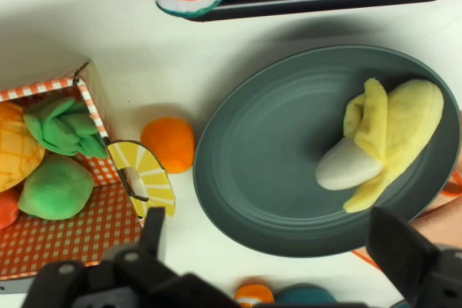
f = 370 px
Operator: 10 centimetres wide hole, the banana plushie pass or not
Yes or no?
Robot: Yes
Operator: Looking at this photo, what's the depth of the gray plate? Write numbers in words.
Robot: Thirty-eight centimetres
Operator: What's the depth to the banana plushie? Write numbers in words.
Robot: Thirty-two centimetres
